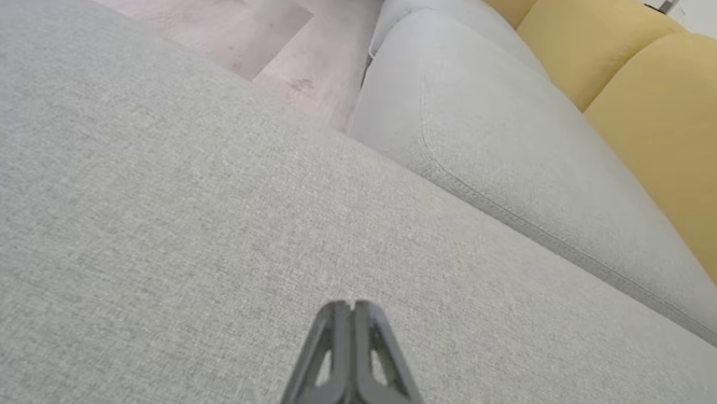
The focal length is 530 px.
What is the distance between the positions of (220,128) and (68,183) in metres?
0.11

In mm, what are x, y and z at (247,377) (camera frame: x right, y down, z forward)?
(-38, 60, 174)

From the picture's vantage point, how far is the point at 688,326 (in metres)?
0.65

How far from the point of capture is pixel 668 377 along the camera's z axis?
33.3 cm

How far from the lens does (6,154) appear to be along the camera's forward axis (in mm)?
207

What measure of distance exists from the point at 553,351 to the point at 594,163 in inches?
26.50

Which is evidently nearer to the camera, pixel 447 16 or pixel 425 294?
pixel 425 294

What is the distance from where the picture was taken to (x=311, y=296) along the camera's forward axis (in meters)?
0.22

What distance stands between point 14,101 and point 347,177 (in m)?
0.18

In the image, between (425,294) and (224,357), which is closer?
(224,357)

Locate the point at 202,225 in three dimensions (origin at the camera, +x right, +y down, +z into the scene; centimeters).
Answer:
(-6.7, 1.0, 22.6)

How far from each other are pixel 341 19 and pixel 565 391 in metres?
2.42

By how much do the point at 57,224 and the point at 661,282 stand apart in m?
0.68

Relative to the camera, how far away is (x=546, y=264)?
402mm

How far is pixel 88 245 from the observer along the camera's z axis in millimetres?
188

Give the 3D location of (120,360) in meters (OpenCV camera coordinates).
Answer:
(-0.074, 0.049, 0.157)

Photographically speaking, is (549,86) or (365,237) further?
(549,86)

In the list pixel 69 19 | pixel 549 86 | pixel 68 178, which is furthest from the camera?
pixel 549 86

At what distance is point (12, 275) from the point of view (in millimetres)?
163

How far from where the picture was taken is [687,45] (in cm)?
137.8

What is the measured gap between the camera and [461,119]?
725mm

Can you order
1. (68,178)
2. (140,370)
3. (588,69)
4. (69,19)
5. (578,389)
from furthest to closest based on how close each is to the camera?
(588,69)
(69,19)
(578,389)
(68,178)
(140,370)

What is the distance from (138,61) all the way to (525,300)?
0.28 m
